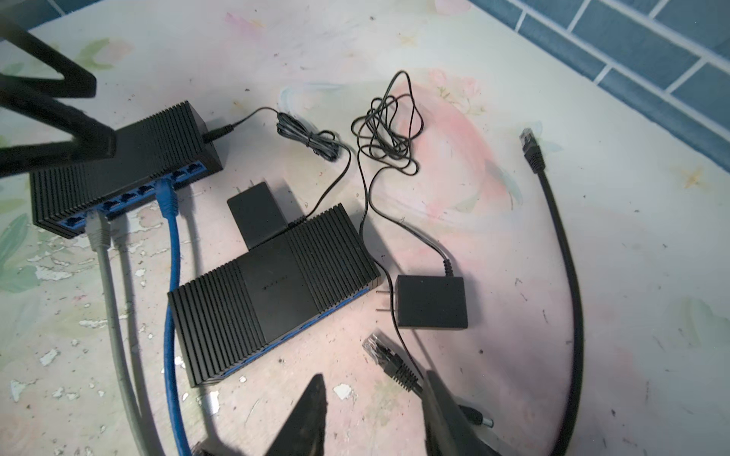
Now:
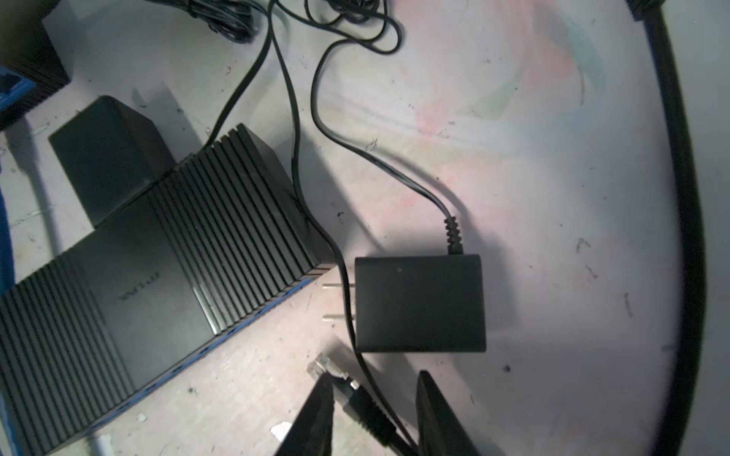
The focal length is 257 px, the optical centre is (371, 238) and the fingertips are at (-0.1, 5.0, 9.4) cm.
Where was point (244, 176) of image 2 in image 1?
[341, 228]
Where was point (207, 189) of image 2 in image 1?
[319, 233]
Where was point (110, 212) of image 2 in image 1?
[261, 242]
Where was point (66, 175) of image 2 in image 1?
[234, 219]
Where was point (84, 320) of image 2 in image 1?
[238, 300]
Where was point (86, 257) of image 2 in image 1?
[243, 264]
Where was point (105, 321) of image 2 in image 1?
[251, 301]
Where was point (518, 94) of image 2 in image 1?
[479, 202]
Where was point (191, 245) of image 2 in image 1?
[308, 262]
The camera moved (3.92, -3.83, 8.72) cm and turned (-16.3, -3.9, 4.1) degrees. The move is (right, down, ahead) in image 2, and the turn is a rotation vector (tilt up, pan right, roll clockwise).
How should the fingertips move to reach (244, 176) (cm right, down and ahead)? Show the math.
In image 1: (341, 228)
Lens distortion: small
With the camera's turn undone = (341, 228) rotated by (16.3, 3.9, -4.1) degrees = (354, 154)
Shift in x = 354 − 244 = 110 px
Pixels from centre = 354 − 371 = -17 px
Depth = (focal length × move right − pixels from centre × move ahead) / shift = (257 × 3.92 − (-17) × 8.72) / 110 = (1007.44 − (-148.24)) / 110 = 1155.68 / 110 = 10.5 cm
Right of the camera = (x − centre x) × depth / focal length = (244 − 371) × 10.5 / 257 = -5.2 cm
Down from the camera = (y − centre y) × depth / focal length = (176 − 238) × 10.5 / 257 = -2.5 cm
From the fingertips = (right, down, depth) − fingertips = (-5.2, -2.5, 10.5) − (-0.1, 5.0, 9.4) = (-5.1, -7.5, 1.1) cm
Would closing now pinch that exact spot? no
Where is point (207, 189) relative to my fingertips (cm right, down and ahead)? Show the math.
In image 1: (319, 233)
Lens distortion: small
With the camera's turn undone = (319, 233) rotated by (16.3, 3.9, -4.1) degrees = (332, 161)
Shift in x = 332 − 207 = 125 px
Pixels from centre = 332 − 371 = -39 px
Depth = (focal length × move right − pixels from centre × move ahead) / shift = (257 × 3.92 − (-39) × 8.72) / 125 = (1007.44 − (-340.08)) / 125 = 1347.52 / 125 = 10.8 cm
Right of the camera = (x − centre x) × depth / focal length = (207 − 371) × 10.8 / 257 = -6.9 cm
Down from the camera = (y − centre y) × depth / focal length = (189 − 238) × 10.8 / 257 = -2.1 cm
From the fingertips = (right, down, depth) − fingertips = (-6.9, -2.1, 10.8) − (-0.1, 5.0, 9.4) = (-6.8, -7.1, 1.4) cm
Would closing now pinch that exact spot? no
